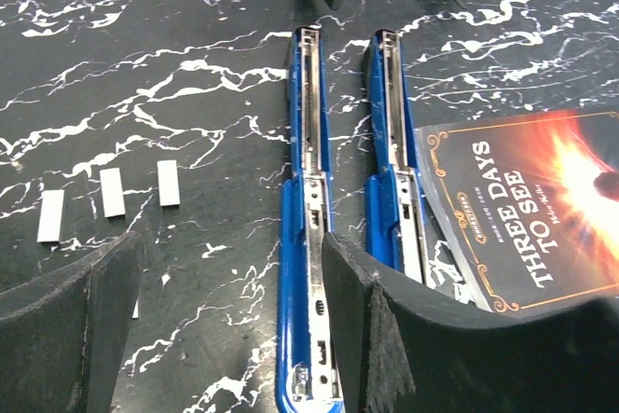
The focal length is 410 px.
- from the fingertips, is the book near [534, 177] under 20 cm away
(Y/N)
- N
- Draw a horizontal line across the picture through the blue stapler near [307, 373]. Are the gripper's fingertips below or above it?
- above
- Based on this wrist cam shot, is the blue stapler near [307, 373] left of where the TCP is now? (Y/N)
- N
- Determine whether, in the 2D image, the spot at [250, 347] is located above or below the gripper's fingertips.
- below
